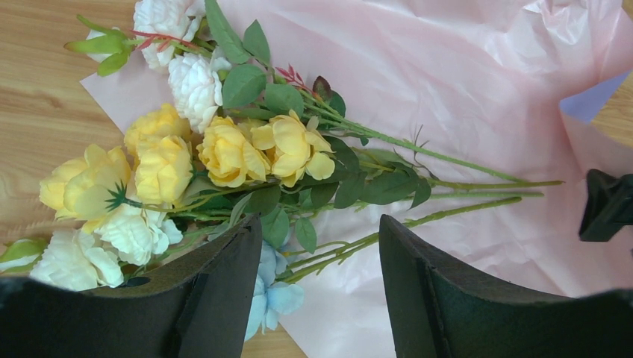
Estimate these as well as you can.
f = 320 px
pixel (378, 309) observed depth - 33.7 cm
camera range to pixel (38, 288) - 3.4 cm
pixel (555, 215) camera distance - 40.3 cm
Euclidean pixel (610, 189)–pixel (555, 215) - 14.7 cm
